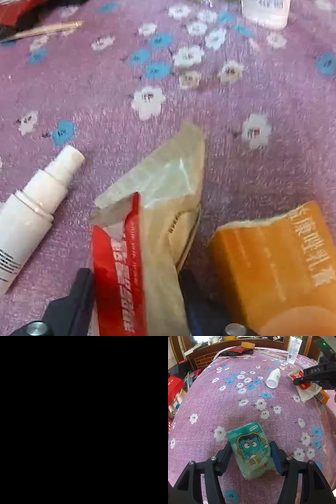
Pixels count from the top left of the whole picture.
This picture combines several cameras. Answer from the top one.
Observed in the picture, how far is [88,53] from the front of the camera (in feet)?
0.759

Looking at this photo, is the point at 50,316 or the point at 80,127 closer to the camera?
the point at 50,316

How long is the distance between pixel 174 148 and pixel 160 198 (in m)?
0.029

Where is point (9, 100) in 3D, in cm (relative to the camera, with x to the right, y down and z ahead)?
(-14.3, -6.7, 22.2)

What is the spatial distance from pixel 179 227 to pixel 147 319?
1.45 inches

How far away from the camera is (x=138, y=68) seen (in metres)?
0.207

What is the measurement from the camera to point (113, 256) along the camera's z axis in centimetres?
10.7

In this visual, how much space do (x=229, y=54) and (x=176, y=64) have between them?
42mm

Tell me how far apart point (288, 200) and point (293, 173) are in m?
0.017

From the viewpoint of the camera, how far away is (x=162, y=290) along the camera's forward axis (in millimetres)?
91

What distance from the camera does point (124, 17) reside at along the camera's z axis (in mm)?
254

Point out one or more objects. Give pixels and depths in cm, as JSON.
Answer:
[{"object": "red label", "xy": [121, 291], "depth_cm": 9.9}, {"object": "white spray bottle", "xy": [22, 227], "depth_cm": 12.9}, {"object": "orange box", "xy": [287, 267], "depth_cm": 9.8}]

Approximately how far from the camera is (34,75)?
233 mm

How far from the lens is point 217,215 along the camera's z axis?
0.459ft

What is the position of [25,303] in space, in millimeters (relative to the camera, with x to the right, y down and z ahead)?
(-81, 77, 129)

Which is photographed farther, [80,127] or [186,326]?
[80,127]

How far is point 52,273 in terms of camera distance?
137 mm

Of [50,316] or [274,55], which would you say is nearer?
[50,316]
